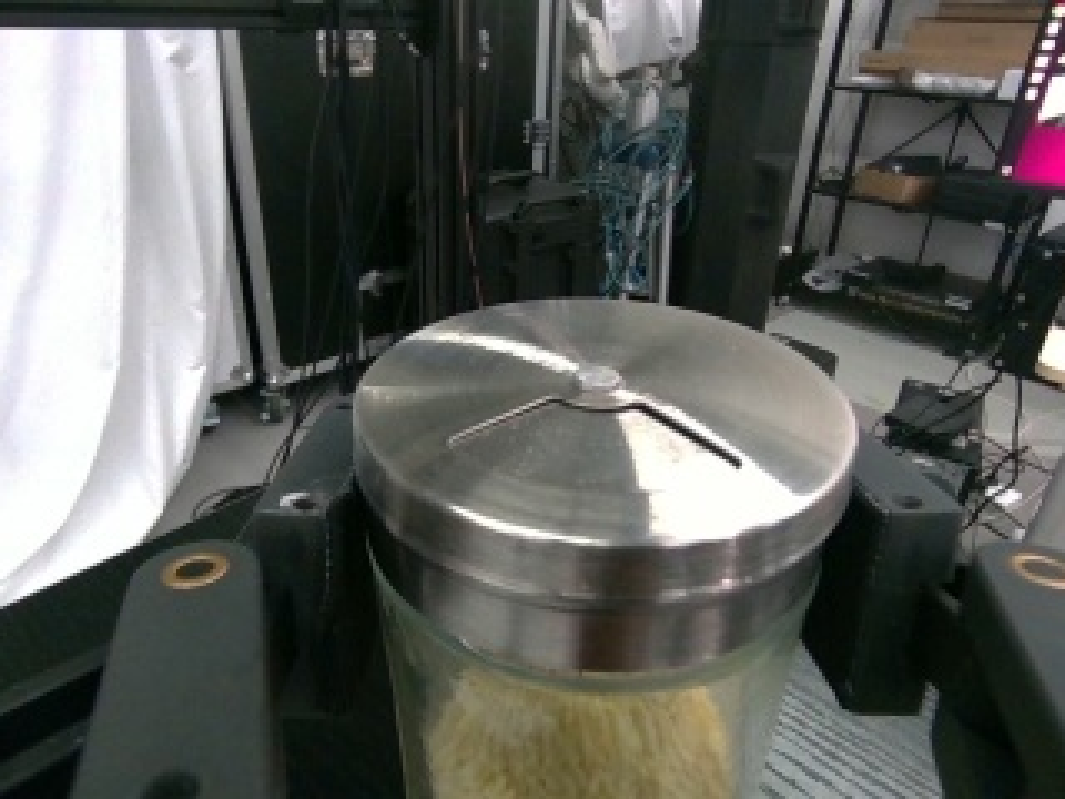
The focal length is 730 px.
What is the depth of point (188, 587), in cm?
6.6
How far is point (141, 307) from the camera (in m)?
1.51
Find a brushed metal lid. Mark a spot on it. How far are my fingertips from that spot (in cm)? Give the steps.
Where the fingertips would meet: pixel (562, 439), depth ≈ 11.2 cm
Brushed metal lid: pixel (607, 441), depth ≈ 7.4 cm
Forward = object depth - fingertip depth = 7.4 - 11.2 = -3.8 cm
Right of the fingertips ≈ 0.2 cm
Down from the fingertips ≈ -0.2 cm
Total distance = sqrt(forward^2 + right^2 + down^2) = sqrt((-3.8)^2 + 0.2^2 + (-0.2)^2) = 3.8 cm
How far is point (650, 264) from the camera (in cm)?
224.4
